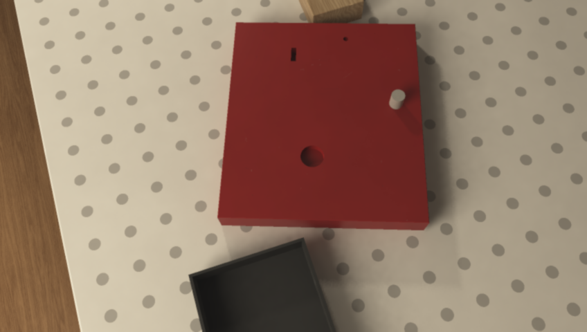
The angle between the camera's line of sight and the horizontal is 67°.
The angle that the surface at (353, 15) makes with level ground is 90°.
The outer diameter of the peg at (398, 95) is 1.2 cm.
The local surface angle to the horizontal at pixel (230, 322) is 0°.
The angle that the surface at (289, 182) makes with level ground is 0°.
